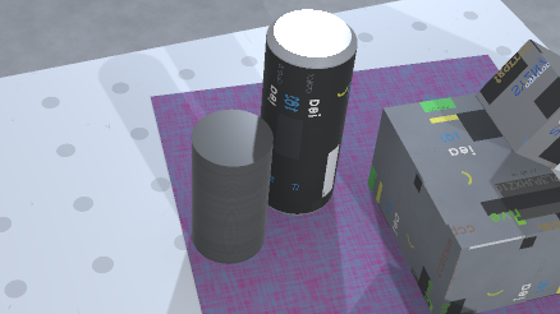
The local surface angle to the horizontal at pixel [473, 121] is 0 degrees.
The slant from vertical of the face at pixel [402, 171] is 0 degrees.
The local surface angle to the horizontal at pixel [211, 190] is 90 degrees.
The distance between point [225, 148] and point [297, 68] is 6.1 centimeters.
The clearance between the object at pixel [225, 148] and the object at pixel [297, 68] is 1.0 centimeters.
